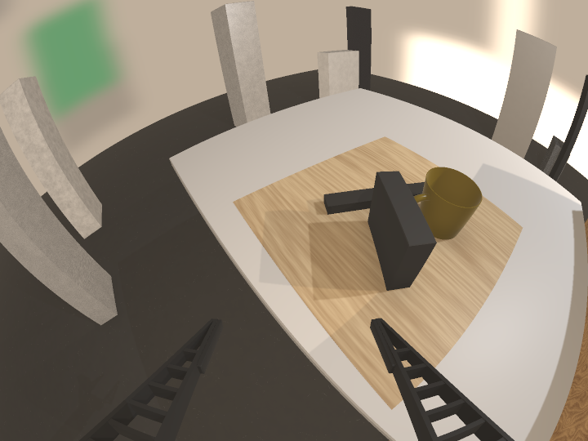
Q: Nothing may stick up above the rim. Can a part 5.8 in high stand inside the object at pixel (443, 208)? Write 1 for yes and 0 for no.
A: 0
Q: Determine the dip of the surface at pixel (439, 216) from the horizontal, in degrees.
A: 84 deg
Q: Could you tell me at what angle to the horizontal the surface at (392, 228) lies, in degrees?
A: 90 deg
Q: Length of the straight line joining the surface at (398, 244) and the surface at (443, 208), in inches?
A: 4.2 in
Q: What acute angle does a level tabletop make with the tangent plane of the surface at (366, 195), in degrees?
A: 0 deg
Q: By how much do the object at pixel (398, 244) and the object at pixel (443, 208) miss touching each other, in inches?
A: 0.3 in
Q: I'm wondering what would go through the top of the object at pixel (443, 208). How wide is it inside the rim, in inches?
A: 3.5 in
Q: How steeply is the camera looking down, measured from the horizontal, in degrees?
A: 46 deg
